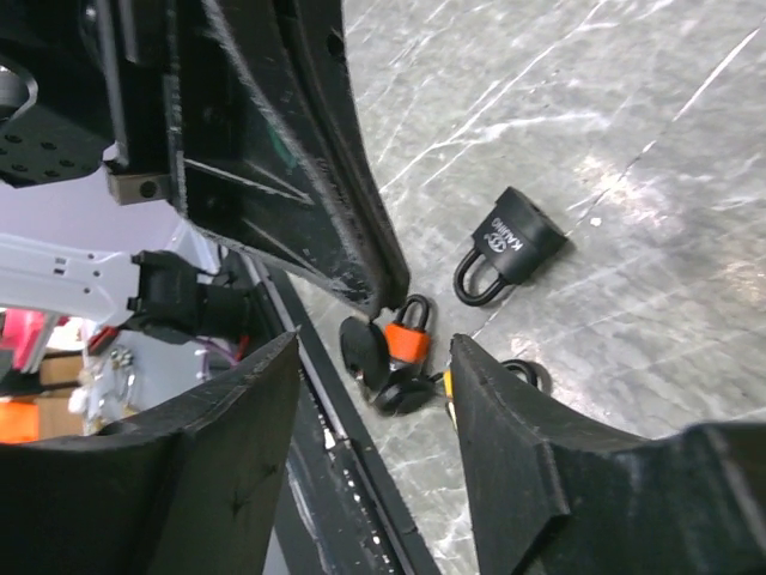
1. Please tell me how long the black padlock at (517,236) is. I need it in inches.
My estimate is 3.5 inches.
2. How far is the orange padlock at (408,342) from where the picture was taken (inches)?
Its depth is about 15.0 inches.
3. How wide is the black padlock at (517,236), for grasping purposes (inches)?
It's about 2.0 inches across.
